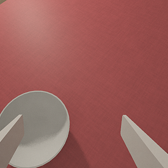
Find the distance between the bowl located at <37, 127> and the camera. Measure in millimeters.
356 millimeters
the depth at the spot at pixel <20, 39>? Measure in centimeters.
49.5 centimeters
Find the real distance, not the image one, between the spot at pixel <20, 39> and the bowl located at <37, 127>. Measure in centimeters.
32.4 centimeters
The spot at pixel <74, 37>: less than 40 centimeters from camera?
No
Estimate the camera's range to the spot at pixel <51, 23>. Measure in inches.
20.8 inches
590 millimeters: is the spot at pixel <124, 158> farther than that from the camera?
No
